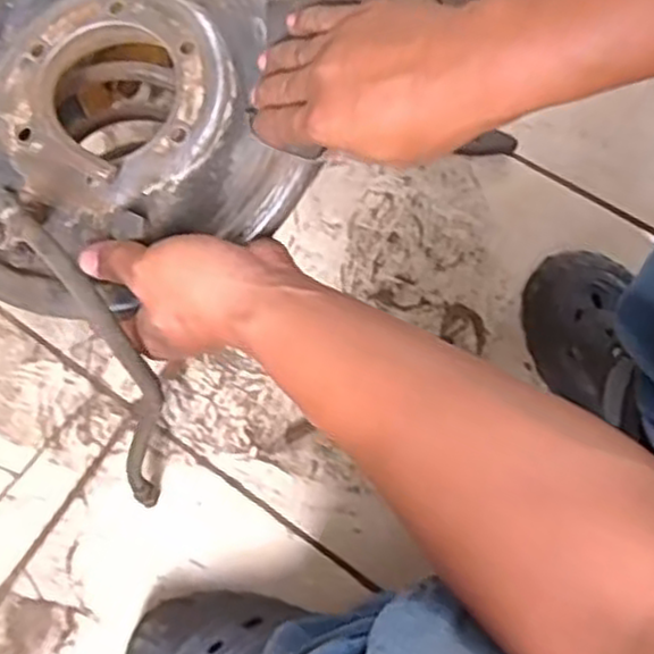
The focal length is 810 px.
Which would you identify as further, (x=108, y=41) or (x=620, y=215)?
(x=620, y=215)

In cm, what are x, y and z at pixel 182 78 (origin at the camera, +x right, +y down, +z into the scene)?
(-8.8, -15.0, 47.0)

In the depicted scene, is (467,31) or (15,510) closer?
(467,31)

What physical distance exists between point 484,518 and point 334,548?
0.419 meters

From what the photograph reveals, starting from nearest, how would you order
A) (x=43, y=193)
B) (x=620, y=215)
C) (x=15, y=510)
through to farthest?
1. (x=43, y=193)
2. (x=15, y=510)
3. (x=620, y=215)

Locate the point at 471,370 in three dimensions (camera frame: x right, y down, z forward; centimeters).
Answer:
(5.7, 1.6, 33.8)

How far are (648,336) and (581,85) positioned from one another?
0.295m

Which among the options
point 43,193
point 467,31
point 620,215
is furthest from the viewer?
point 620,215

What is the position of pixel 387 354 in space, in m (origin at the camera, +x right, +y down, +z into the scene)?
(0.025, 0.010, 0.354)

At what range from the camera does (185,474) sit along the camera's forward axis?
0.712 meters

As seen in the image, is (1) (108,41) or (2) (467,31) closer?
(2) (467,31)

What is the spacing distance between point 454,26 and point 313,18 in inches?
4.02

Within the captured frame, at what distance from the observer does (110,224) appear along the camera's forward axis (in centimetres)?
46.1

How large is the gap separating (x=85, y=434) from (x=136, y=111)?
0.965 feet

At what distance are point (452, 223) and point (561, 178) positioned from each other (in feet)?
0.369

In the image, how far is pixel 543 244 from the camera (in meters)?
0.776

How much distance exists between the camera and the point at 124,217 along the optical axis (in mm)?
450

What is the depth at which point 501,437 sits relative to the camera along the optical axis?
0.310 meters

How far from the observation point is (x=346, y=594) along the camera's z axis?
0.685m

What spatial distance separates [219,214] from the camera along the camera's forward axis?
0.471 m

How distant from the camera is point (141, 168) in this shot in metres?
0.464

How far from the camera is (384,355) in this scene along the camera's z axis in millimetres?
354

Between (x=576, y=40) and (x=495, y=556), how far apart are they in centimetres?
19.9
